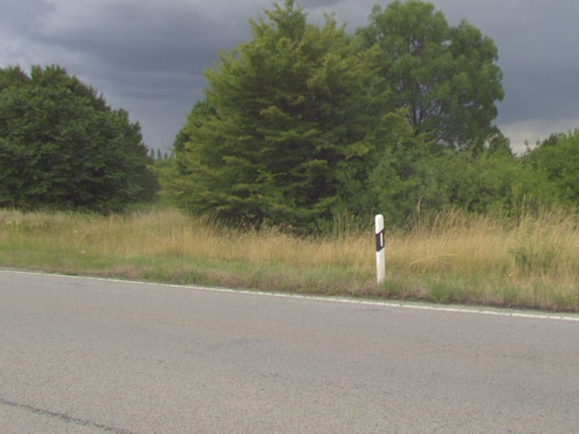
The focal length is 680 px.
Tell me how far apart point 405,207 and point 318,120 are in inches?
222

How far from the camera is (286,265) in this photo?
12.0 meters

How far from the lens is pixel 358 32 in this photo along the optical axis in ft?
83.1

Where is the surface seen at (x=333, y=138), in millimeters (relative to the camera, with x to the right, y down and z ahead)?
(1223, -2075, 18299)

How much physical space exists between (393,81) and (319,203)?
22.8 ft

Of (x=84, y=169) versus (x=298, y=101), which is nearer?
(x=298, y=101)

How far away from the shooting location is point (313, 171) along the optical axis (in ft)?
60.1

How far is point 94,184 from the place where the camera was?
106 ft

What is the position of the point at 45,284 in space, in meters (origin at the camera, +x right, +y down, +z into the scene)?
(-3.79, 1.00, 11.19)

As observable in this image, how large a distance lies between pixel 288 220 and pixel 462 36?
1094 cm

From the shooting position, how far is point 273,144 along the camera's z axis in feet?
59.1

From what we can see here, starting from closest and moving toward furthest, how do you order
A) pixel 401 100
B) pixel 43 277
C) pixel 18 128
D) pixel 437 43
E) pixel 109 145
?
pixel 43 277, pixel 401 100, pixel 437 43, pixel 18 128, pixel 109 145

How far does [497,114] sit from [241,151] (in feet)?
36.8

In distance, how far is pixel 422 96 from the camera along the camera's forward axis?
22667 millimetres

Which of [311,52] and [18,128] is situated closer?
[311,52]

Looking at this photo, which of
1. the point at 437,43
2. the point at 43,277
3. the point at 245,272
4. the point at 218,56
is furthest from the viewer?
the point at 437,43

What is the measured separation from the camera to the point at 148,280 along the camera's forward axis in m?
11.4

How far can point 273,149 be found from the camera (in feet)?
61.2

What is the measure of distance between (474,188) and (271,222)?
18.1 ft

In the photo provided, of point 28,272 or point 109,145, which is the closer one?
point 28,272

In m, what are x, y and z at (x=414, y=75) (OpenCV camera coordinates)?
(4.30, -4.75, 22.82)

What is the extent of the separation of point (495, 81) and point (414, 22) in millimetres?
3581

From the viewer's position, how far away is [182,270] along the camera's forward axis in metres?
11.3
